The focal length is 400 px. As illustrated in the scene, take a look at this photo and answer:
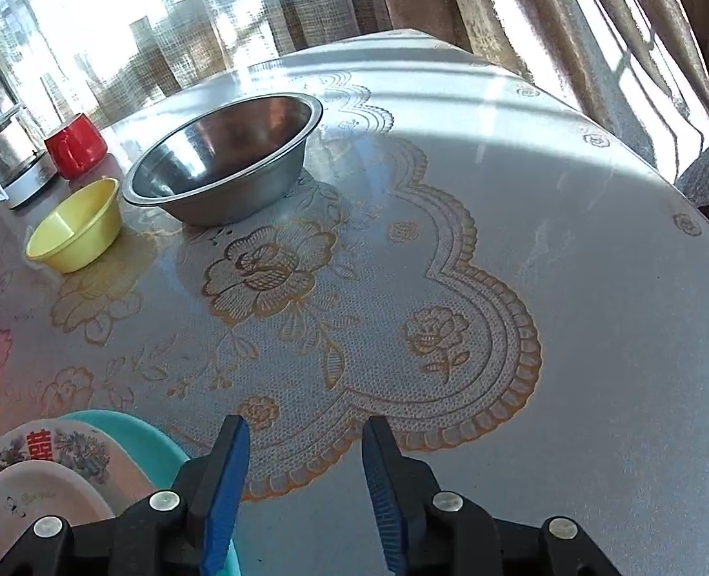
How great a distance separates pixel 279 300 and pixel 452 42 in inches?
34.13

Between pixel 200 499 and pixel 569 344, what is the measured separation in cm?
17.7

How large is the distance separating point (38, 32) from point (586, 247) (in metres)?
1.230

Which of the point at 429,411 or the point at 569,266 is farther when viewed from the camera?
the point at 569,266

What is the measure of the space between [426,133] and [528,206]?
133 millimetres

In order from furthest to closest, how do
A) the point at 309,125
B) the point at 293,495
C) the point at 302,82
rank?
1. the point at 302,82
2. the point at 309,125
3. the point at 293,495

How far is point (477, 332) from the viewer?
7.55 inches

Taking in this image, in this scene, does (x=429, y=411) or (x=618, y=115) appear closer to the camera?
(x=429, y=411)

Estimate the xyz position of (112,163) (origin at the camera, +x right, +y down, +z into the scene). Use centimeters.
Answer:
(-34.7, -19.2, 48.4)

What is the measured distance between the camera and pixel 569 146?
296mm

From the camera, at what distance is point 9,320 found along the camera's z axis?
0.285 metres

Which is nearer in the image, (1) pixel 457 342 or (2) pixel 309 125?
(1) pixel 457 342

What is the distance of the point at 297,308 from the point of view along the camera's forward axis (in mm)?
223

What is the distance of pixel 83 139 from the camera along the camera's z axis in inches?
18.29

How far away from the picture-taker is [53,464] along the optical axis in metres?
0.130

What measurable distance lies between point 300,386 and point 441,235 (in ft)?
0.418

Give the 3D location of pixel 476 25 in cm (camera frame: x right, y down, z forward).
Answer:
(28.3, -57.3, 70.0)

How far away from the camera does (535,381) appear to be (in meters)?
0.168

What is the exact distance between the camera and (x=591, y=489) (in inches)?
5.07

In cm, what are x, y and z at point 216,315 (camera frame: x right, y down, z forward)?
(-8.4, 1.6, 23.2)

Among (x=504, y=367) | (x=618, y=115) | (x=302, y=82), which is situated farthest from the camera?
(x=618, y=115)

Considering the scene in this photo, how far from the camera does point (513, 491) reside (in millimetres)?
137

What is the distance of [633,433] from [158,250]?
0.341 m
